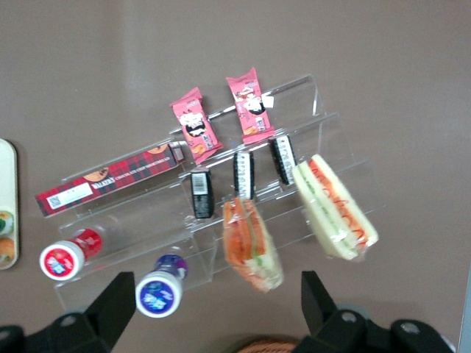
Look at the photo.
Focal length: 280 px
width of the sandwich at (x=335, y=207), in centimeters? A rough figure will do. Roughly 7 centimeters.
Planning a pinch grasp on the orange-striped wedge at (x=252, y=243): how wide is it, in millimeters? Around 58 millimeters across.
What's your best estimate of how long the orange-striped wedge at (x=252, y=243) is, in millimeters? It's about 142 millimeters long.
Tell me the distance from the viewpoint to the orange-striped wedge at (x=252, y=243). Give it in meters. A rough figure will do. Close to 0.33 meters.
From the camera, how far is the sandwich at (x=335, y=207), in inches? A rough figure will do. I'd estimate 14 inches.
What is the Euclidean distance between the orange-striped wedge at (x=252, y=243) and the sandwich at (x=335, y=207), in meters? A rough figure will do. Straight line: 0.11 meters.
